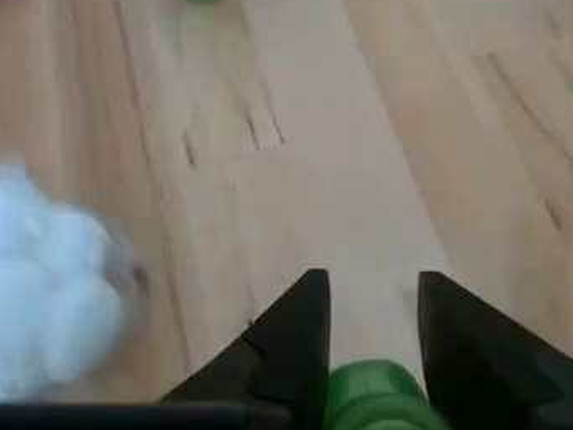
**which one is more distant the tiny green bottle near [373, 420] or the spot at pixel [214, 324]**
spot at pixel [214, 324]

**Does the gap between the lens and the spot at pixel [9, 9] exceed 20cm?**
yes

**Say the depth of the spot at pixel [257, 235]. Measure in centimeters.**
21

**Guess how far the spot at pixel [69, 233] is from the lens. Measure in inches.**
7

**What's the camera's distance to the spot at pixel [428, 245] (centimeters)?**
20

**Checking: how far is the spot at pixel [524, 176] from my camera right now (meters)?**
0.21

